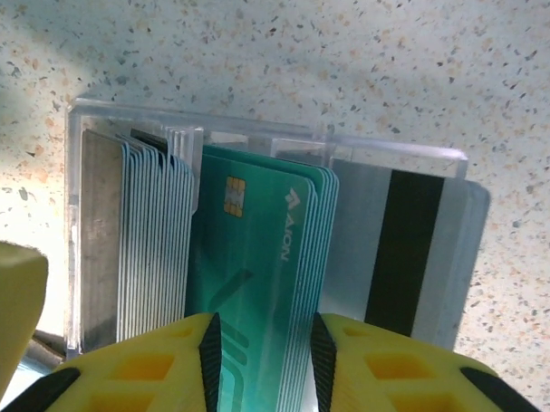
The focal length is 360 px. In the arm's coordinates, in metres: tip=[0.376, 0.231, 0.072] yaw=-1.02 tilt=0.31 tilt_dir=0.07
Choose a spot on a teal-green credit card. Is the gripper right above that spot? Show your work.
Teal-green credit card: at (248, 227)
Going straight down, the gripper lands at: (266, 330)
Offset right in the picture: about -0.003 m
Offset up in the picture: about 0.027 m
Picture right, in the arm's axes = (cos(yaw), sin(yaw)) = (cos(-1.02), sin(-1.02)) = (0.523, -0.852)
Picture up, in the arm's axes = (-sin(yaw), cos(yaw)) = (0.852, 0.523)
Move = offset right * picture right + offset up * picture up = -0.003 * (0.523, -0.852) + 0.027 * (0.852, 0.523) = (0.021, 0.017) m
New position = tip + move = (0.376, 0.231) + (0.021, 0.017) = (0.397, 0.248) m
Length of the move = sqrt(0.021^2 + 0.017^2) = 0.027 m
Lined up (within 0.02 m)? 0.027 >= 0.02, so no
